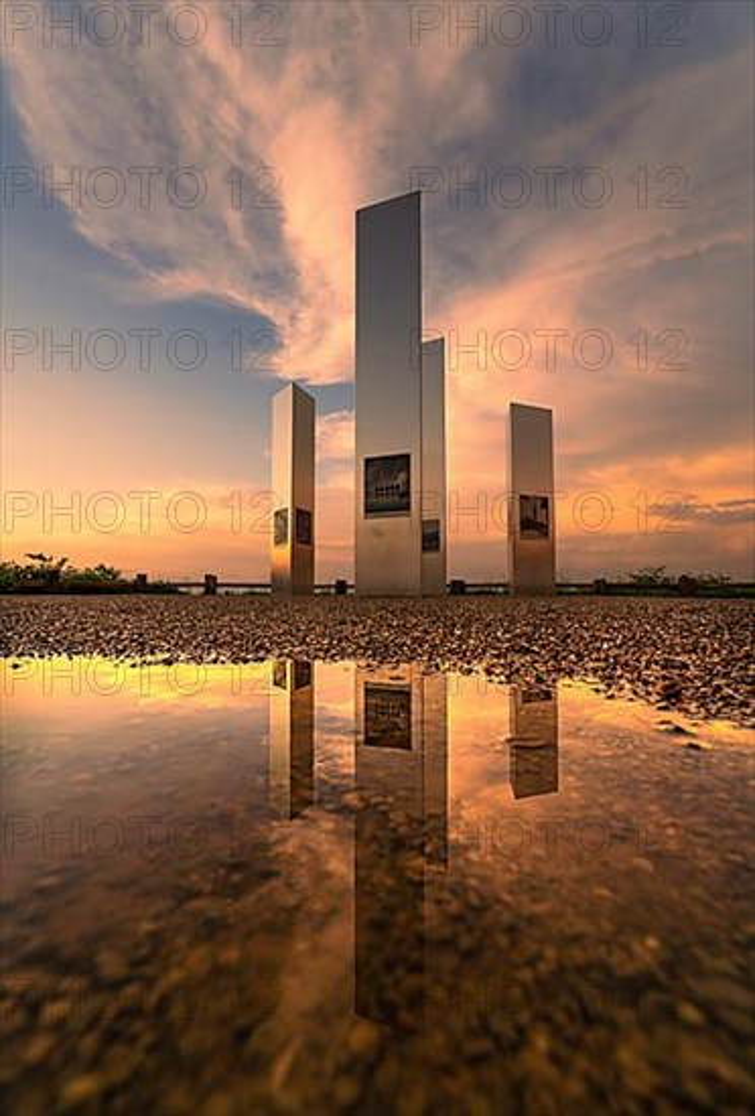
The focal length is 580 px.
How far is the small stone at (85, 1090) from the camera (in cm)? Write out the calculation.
Edge pixels: (61, 1092), (102, 1092)
True size ≈ 3.0 cm
Size in the image = 102 − 61 = 41 px
Depth = focal length × true size ÷ size in the image = 580 × 3.0 ÷ 41 = 42.4 cm
